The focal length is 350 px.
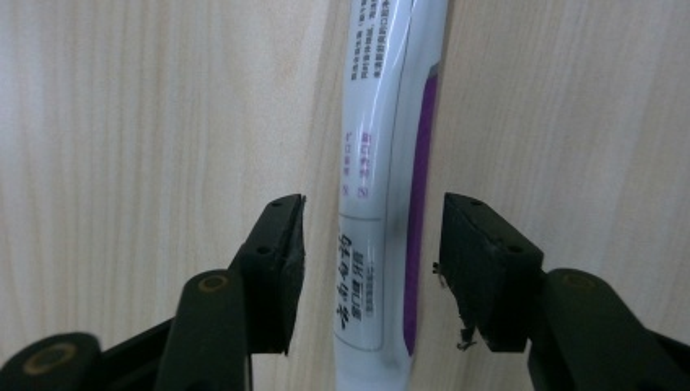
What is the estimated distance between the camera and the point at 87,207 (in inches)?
6.13

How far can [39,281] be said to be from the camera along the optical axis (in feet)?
0.54

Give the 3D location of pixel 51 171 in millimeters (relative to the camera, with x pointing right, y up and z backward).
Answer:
(-130, 10, -154)

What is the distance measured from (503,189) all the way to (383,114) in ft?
0.21

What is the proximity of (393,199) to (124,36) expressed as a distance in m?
0.13

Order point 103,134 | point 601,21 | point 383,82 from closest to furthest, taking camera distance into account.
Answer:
1. point 383,82
2. point 601,21
3. point 103,134

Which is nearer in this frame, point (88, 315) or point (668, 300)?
point (668, 300)

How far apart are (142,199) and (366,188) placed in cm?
10.4

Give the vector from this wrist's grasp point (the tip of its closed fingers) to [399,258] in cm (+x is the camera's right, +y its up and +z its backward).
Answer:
(0.9, -1.5, -1.1)

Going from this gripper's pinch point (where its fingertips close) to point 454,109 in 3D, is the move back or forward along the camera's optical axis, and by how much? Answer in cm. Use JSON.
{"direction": "forward", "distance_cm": 2.1}

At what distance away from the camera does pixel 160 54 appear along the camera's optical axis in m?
0.14

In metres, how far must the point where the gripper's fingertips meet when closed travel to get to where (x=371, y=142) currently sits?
0.02

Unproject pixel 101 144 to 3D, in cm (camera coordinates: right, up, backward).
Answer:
(-10.4, 2.2, -15.0)

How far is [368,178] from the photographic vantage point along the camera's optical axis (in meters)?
0.11

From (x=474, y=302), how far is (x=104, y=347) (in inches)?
6.87

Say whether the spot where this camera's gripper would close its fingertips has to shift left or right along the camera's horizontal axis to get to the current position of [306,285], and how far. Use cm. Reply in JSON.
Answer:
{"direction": "left", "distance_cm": 2.6}

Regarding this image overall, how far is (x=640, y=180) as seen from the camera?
0.435 ft

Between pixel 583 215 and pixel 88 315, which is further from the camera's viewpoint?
pixel 88 315

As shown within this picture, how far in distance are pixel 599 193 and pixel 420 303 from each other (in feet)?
0.27

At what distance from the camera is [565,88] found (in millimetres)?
130

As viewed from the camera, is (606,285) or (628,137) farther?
(628,137)

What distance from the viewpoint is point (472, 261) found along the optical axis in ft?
0.27

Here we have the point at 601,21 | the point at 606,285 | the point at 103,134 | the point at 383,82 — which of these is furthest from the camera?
the point at 103,134

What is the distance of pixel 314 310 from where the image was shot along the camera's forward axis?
15.3 centimetres

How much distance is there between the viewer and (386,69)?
0.341ft

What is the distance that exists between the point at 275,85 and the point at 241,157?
1.27 inches

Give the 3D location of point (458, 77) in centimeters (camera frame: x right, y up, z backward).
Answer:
(4.3, 4.5, -13.3)
